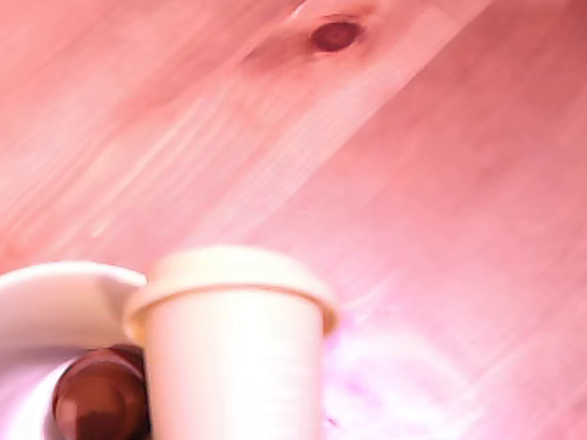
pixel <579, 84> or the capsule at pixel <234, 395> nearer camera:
The capsule at pixel <234, 395>
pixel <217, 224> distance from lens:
25.7 centimeters
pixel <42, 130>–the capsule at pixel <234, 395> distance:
17.3 centimeters
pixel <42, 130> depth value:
25.9 centimeters
